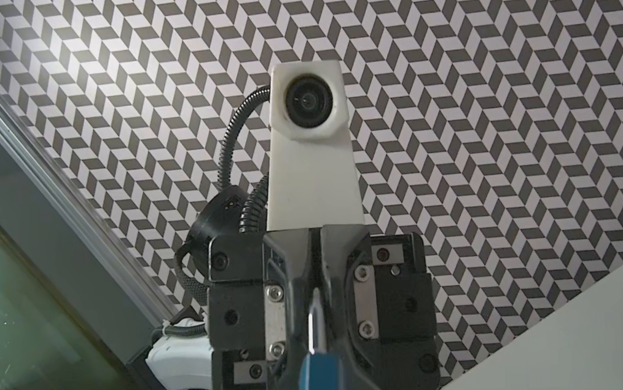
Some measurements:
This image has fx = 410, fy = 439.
Seen from the camera, point [439, 54] lies at a depth of 0.608 m.
The distance between the camera and point [172, 218] comes out to 0.690 m.
Of point [175, 376] and point [51, 57], nearest the camera position is point [175, 376].
In camera coordinates, point [43, 154] has a depth of 0.688 m.
Point [524, 295] sits 0.662 m from the camera.
The camera sees point [250, 358] at a depth of 0.190 m.
